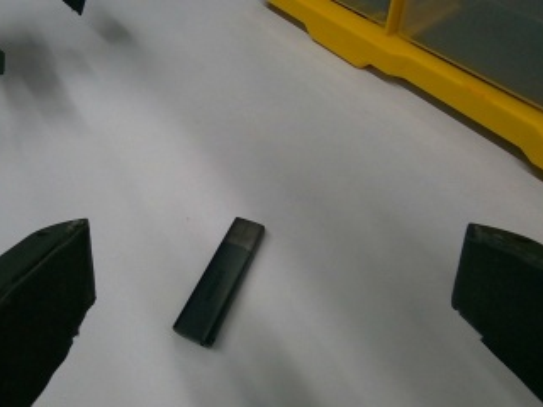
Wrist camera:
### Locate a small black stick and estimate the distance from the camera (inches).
column 221, row 280, 6 inches

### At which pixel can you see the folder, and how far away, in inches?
no folder visible

